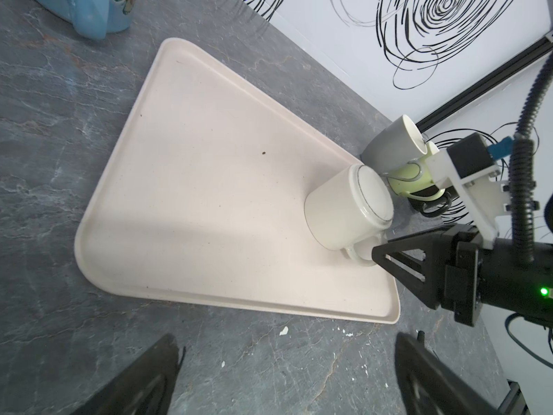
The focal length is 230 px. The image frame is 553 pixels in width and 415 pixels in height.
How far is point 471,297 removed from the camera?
0.574 ft

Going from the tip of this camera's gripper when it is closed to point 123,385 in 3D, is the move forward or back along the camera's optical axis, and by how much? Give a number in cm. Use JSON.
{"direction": "back", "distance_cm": 2.6}

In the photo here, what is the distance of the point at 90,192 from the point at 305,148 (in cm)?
27.2

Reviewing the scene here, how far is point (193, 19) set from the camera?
0.325 metres

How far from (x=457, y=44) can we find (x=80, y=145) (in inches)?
32.27

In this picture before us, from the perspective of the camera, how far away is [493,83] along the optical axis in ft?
2.136

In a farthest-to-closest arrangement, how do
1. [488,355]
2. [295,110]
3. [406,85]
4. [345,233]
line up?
[406,85], [488,355], [295,110], [345,233]

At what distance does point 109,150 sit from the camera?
196mm

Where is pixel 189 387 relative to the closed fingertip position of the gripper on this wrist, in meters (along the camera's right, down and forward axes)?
(-0.065, 0.066, 0.070)

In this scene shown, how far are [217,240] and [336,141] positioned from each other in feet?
1.062

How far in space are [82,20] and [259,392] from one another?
297mm

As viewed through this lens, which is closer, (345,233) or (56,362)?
(56,362)

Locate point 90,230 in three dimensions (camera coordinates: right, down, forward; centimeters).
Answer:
(-12.6, 1.4, 16.4)

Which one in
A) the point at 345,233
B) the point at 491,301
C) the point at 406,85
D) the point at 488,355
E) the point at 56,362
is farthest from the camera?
the point at 406,85

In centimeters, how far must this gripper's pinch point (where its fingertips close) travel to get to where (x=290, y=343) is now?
14.8

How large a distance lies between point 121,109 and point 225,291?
0.178 metres

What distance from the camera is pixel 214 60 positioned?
29.7 centimetres

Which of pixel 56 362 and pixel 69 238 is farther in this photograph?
pixel 69 238

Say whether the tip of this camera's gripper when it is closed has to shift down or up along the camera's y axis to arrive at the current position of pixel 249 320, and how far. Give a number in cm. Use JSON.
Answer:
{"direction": "down", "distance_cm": 4.2}

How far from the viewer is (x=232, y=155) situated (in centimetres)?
26.9

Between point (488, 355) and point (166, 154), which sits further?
point (488, 355)

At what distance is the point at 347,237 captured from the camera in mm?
279

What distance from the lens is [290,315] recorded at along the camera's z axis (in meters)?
0.234

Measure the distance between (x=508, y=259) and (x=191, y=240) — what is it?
0.260 meters

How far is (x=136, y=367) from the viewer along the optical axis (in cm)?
7.4

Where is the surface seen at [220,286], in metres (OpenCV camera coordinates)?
(-0.048, 0.064, 0.202)

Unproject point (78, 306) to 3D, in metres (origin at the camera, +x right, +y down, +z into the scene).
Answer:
(-0.122, 0.057, 0.148)
